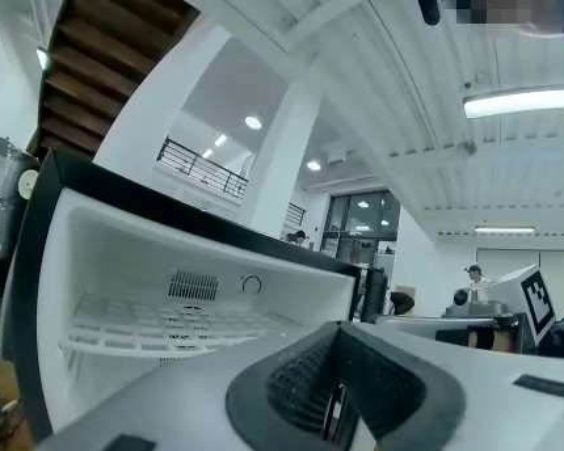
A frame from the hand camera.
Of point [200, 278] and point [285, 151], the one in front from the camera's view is point [200, 278].
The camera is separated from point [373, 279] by 0.32 metres.
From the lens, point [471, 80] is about 0.90 metres away.
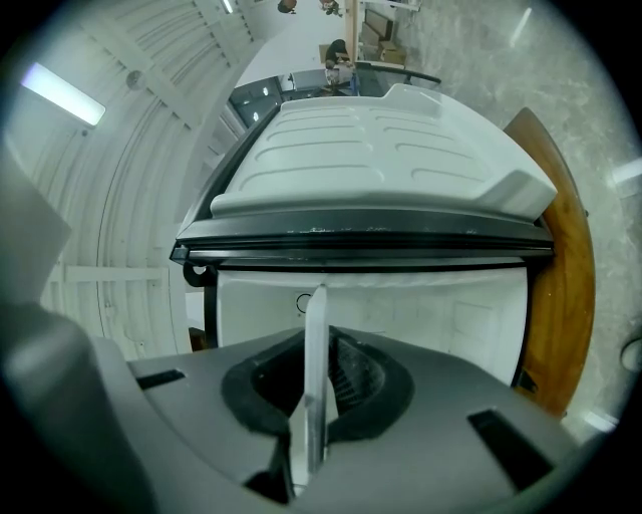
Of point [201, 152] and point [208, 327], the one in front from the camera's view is point [208, 327].
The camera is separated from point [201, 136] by 1.25 metres.
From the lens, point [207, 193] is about 0.15 metres away.
